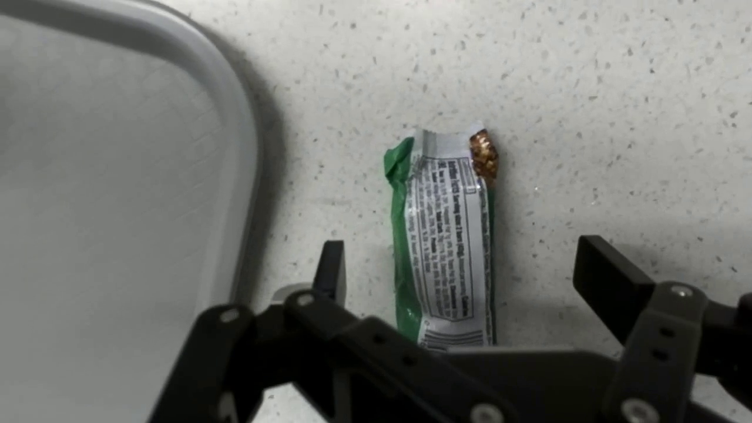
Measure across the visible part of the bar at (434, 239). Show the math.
Actual size ≈ 3.9 cm
Endpoints: (393, 242), (492, 235)
Apparent size = √((492 − 393)² + (242 − 235)²) = 99 px
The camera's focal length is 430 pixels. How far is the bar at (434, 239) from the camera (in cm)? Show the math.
Depth = focal length × actual size ÷ apparent size = 430 × 3.9 ÷ 99 = 16.9 cm
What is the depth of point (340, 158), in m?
0.19
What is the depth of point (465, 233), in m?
0.17
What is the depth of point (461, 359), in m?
0.09
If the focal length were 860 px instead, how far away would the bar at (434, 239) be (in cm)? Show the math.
Depth = focal length × actual size ÷ apparent size = 860 × 3.9 ÷ 99 = 33.9 cm
